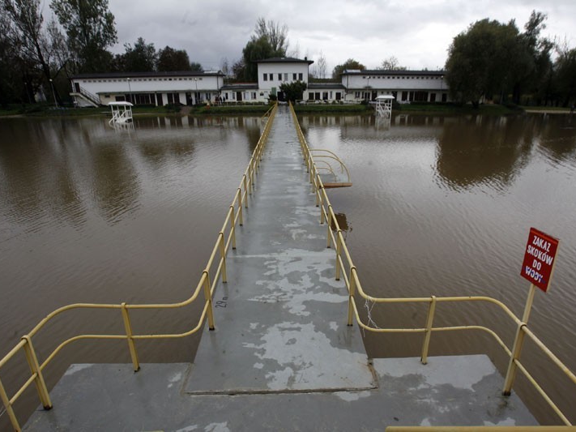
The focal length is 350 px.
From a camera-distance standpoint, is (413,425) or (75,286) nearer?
(413,425)

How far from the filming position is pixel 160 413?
3.55m

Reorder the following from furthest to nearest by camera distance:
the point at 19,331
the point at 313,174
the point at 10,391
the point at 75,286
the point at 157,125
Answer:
the point at 157,125, the point at 313,174, the point at 75,286, the point at 19,331, the point at 10,391

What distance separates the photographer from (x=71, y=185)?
16.1 metres

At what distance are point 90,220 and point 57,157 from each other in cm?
1325

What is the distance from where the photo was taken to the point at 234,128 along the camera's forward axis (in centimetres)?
3677

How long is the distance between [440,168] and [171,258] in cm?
1551

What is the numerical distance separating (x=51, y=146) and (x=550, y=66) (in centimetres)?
7344

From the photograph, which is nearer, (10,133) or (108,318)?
(108,318)

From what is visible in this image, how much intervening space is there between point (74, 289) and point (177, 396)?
561 centimetres

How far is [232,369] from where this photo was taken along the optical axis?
4.12 meters

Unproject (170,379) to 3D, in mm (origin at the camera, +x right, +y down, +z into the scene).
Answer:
(-1347, 1875, 3977)

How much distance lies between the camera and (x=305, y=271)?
6266 millimetres

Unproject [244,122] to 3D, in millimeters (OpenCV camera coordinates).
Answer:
(-5280, -11228, 41837)

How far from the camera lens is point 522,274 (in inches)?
147

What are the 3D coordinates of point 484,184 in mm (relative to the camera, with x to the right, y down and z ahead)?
(9039, -1451, 15958)

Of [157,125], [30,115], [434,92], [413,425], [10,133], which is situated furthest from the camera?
[434,92]

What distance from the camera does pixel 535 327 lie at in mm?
6733

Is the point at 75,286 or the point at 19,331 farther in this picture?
the point at 75,286

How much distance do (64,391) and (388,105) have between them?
55.3 meters

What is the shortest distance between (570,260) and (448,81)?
52502 millimetres

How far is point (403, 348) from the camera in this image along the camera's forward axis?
623cm

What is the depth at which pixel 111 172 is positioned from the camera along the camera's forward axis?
18.3 meters
